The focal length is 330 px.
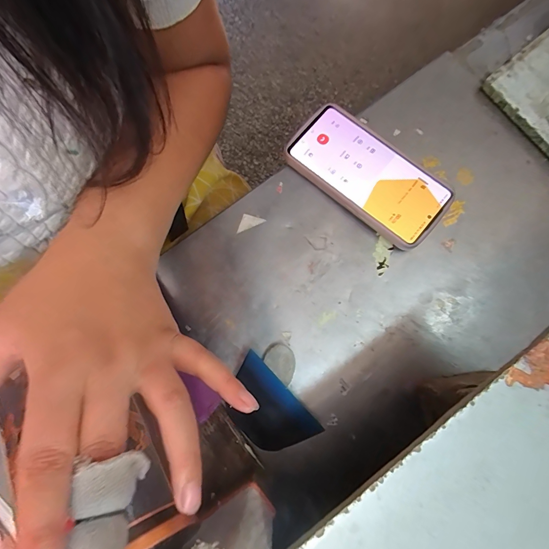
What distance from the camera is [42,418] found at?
0.15 m

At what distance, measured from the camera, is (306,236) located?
1.075 feet

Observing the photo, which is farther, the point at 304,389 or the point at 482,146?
the point at 482,146

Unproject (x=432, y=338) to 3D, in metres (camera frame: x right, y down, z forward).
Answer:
(0.151, 0.061, 0.307)

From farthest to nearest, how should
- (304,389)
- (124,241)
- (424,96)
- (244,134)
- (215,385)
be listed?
(244,134) > (424,96) > (304,389) > (124,241) > (215,385)

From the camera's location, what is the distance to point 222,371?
0.19m

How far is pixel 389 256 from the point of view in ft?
1.06

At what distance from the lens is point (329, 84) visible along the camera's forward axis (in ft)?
3.29

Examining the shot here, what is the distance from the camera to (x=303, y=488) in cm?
27.6

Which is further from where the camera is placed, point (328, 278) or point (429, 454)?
point (328, 278)

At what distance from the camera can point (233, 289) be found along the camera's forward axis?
320 millimetres

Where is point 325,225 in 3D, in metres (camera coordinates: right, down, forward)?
(0.051, -0.048, 0.329)

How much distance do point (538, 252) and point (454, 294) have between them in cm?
9.5

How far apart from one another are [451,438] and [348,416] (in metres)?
0.12

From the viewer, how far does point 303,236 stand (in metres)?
0.33

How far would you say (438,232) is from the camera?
0.33 m

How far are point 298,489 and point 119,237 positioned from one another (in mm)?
249

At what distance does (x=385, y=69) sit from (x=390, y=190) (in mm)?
875

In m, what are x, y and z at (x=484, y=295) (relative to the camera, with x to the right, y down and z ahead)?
(0.204, 0.020, 0.314)

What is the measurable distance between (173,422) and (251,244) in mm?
195

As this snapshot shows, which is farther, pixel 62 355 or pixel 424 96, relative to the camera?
pixel 424 96

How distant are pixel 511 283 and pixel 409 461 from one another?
0.23 m

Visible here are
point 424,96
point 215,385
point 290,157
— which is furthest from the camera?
point 424,96
